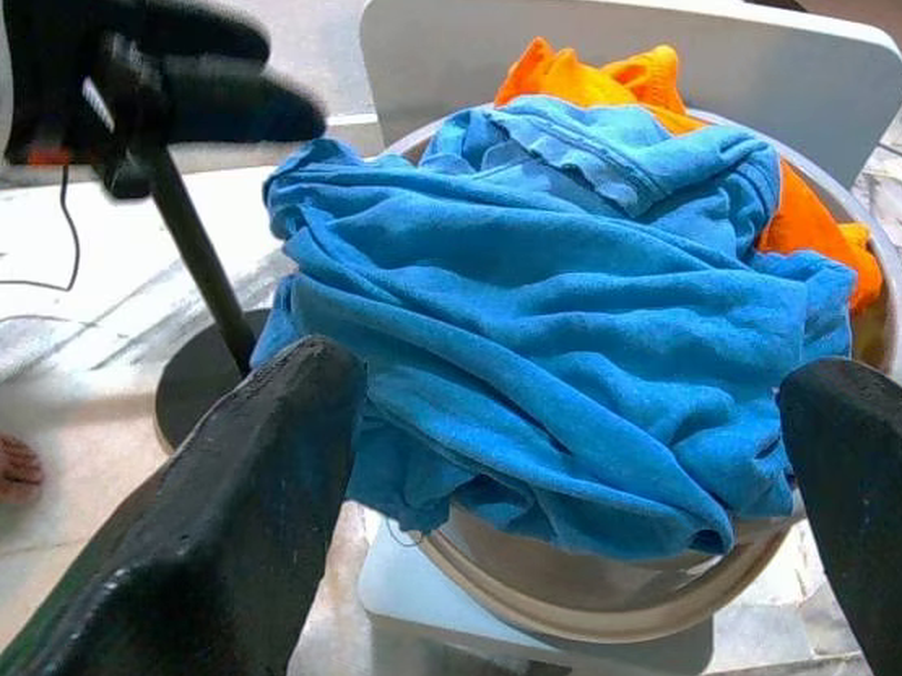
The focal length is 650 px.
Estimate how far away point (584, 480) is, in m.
0.227
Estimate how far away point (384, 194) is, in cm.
28.4
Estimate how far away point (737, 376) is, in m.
0.242
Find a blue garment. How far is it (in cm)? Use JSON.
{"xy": [553, 307], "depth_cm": 25.4}
